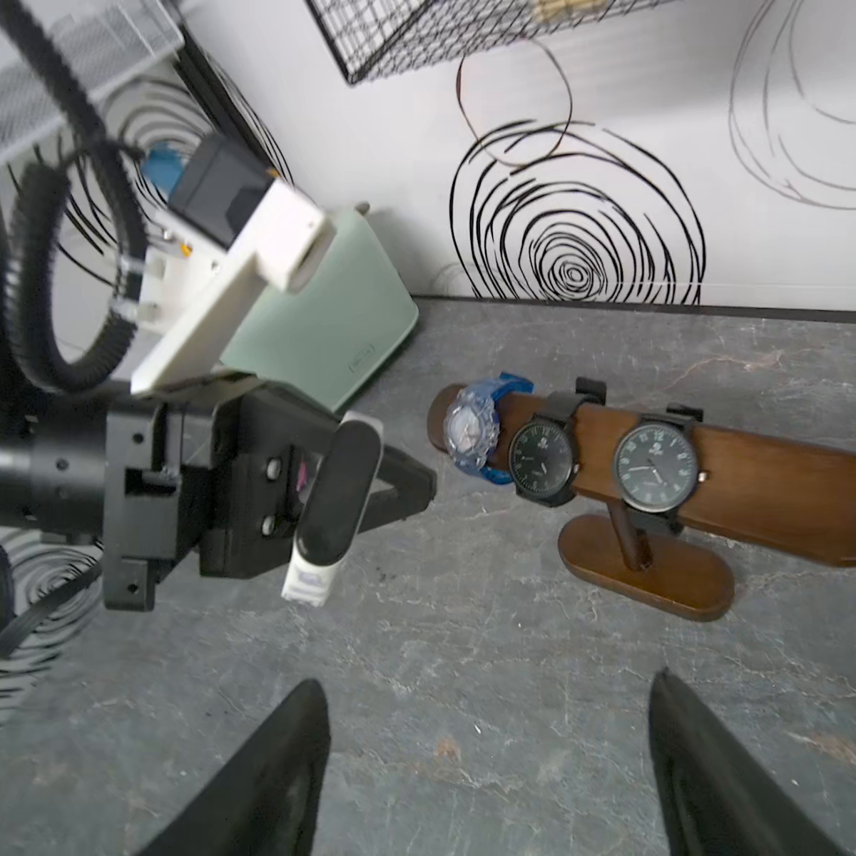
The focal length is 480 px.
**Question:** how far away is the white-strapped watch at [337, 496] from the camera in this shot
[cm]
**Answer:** Around 15.8cm

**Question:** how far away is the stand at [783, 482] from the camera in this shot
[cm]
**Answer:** Around 20.6cm

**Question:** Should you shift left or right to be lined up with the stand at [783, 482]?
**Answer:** Right

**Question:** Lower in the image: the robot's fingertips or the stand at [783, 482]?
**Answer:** The robot's fingertips

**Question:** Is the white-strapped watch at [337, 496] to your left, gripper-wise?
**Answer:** Yes

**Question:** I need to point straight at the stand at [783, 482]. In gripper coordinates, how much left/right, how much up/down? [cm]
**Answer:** Right 12.5cm; down 2.4cm

